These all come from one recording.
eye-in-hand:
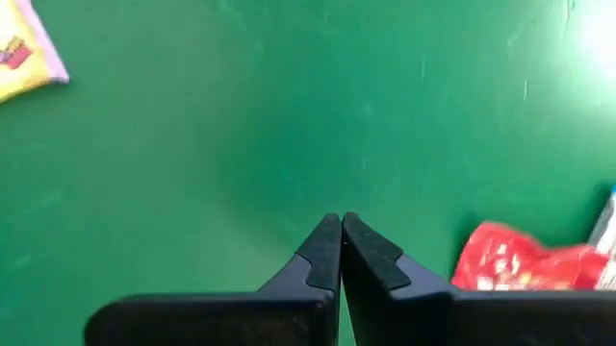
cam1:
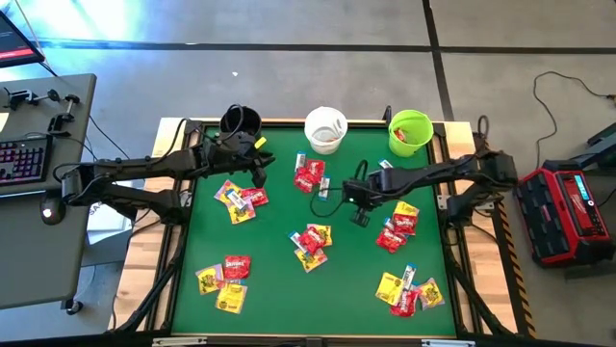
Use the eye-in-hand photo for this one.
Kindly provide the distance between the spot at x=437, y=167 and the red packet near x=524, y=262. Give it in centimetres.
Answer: I get 7.3cm.
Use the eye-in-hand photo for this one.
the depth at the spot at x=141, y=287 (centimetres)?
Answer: Roughly 15.4cm.
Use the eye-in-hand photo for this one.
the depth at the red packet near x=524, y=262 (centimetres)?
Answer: 17.5cm, roughly.
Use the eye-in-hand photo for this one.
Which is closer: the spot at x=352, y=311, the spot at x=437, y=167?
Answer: Should be the spot at x=352, y=311.
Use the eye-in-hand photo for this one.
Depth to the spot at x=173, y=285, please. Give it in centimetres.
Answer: It's about 15.7cm away.
